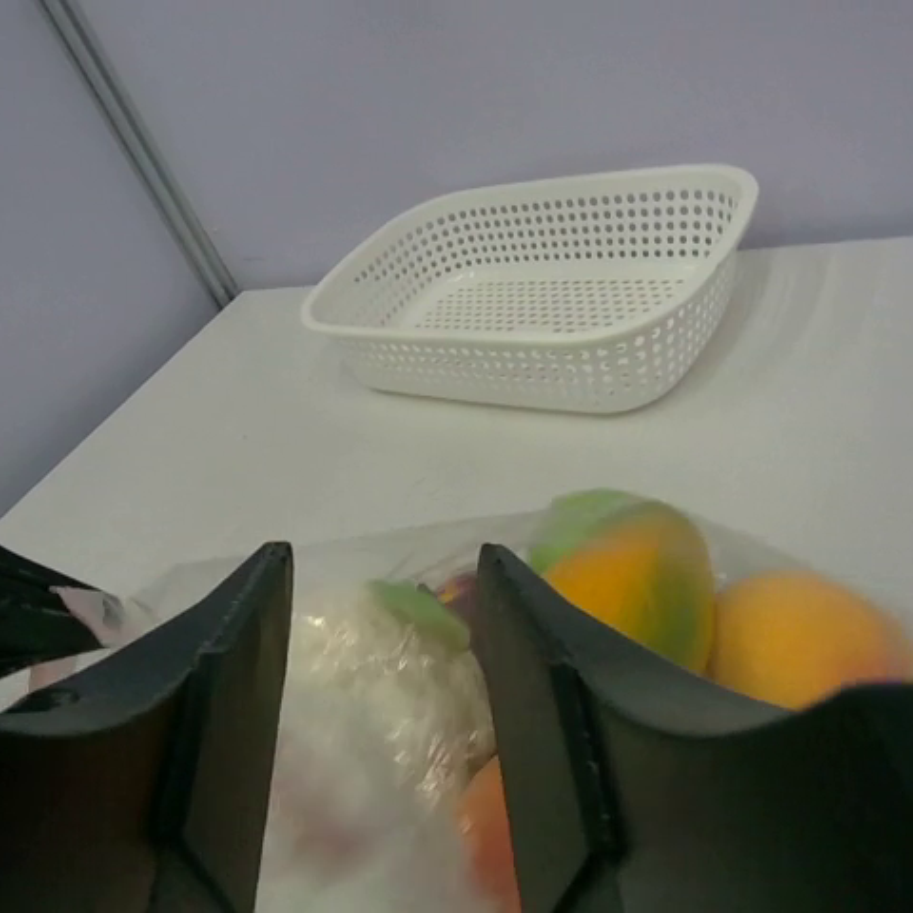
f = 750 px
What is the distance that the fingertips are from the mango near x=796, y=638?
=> About 21 centimetres.
